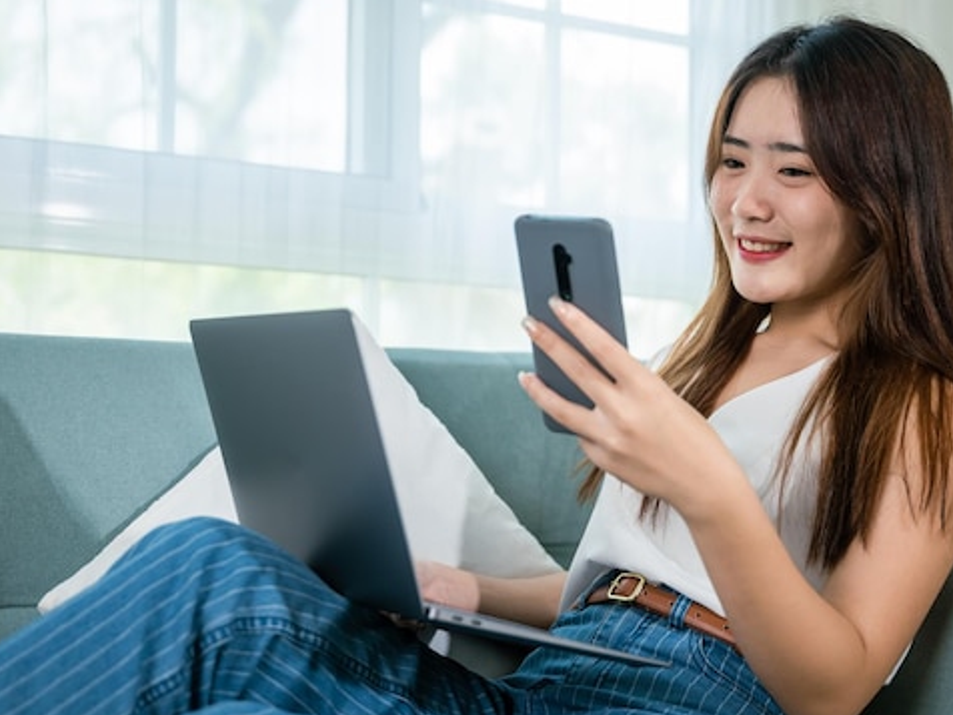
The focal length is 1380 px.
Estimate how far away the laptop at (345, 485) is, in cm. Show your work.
Edge pixels: (191, 324), (661, 663)
True size ≈ 48.4 cm
Size in pixels = √((661 - 191)² + (663 - 324)²) = 580 px
Distance = focal length · true size / size in pixels = 1380 · 48.4 / 580 = 115.2 cm
